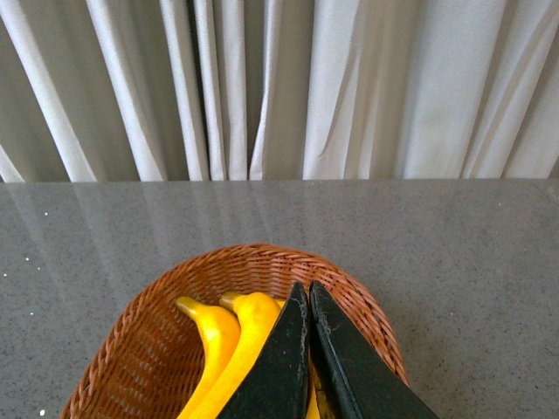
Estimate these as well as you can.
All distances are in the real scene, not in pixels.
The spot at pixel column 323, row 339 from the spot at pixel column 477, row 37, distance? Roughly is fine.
54 centimeters or so.
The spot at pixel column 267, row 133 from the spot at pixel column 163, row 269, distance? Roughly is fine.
27 centimeters or so.
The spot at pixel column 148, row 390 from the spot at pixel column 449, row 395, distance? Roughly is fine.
26 centimeters or so.
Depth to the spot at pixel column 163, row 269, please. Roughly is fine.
I'd say 44 centimeters.
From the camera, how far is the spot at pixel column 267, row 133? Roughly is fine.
Around 57 centimeters.
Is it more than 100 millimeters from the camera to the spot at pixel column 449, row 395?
Yes
